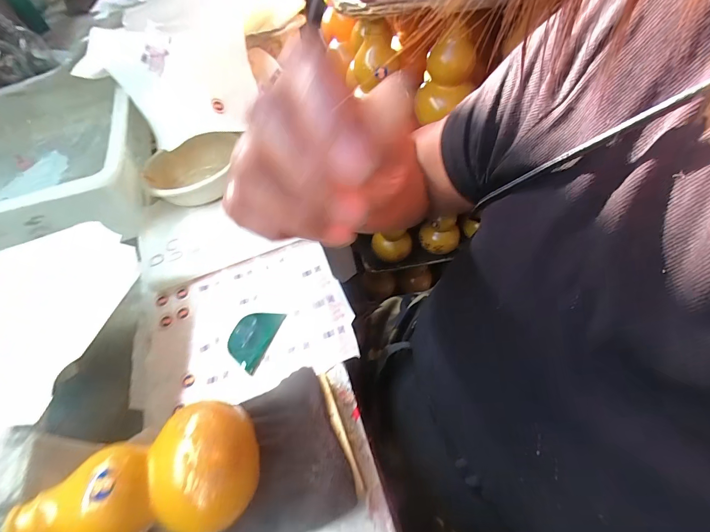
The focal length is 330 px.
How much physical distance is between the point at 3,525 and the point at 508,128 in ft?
1.423

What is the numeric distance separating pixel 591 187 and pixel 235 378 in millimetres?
421

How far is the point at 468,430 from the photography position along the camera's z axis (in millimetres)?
294

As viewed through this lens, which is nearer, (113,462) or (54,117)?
(113,462)

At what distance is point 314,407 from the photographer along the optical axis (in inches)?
13.97

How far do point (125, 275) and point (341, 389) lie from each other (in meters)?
0.302

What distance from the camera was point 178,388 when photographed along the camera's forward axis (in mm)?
438

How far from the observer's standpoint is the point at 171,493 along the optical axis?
260mm

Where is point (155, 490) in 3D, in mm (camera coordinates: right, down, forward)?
(-155, 174, 259)

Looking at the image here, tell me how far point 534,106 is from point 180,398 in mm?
482

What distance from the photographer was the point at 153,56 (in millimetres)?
578

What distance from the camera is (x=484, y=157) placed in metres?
0.240

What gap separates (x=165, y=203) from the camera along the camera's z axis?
0.606 m

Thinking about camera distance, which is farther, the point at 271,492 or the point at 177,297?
the point at 177,297

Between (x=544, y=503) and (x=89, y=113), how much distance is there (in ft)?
3.148

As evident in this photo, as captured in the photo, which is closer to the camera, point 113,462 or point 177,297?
point 113,462

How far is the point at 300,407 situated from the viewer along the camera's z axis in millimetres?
357

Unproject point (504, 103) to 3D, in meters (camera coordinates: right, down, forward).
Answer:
(0.100, -0.109, 0.223)

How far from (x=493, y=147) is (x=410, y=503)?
42.8 centimetres

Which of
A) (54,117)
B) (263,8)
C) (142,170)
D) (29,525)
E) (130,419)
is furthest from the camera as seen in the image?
(263,8)

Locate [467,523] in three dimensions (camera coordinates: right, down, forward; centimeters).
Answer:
(12.2, 28.1, 36.5)

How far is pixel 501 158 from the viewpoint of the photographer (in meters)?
0.225

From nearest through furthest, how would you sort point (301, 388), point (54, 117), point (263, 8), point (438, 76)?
point (301, 388)
point (438, 76)
point (54, 117)
point (263, 8)
